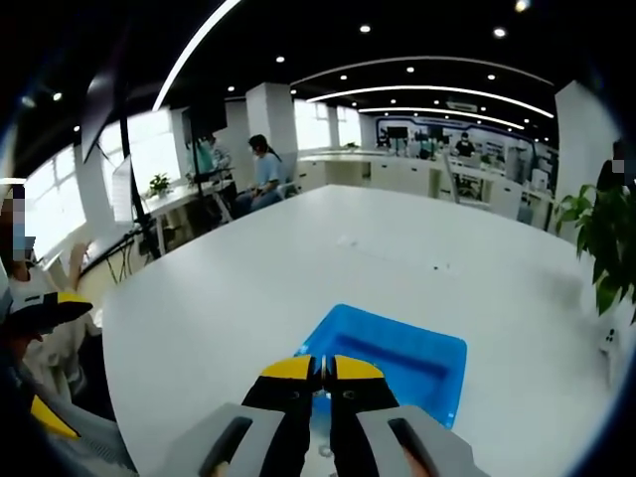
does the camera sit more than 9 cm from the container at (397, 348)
yes

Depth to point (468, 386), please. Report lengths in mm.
about 169 mm

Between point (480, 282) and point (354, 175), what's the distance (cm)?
about 358.2 cm

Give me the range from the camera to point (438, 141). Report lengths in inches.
about 157.9 in

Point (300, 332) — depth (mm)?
about 285 mm

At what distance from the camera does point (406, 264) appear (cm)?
about 40.8 cm

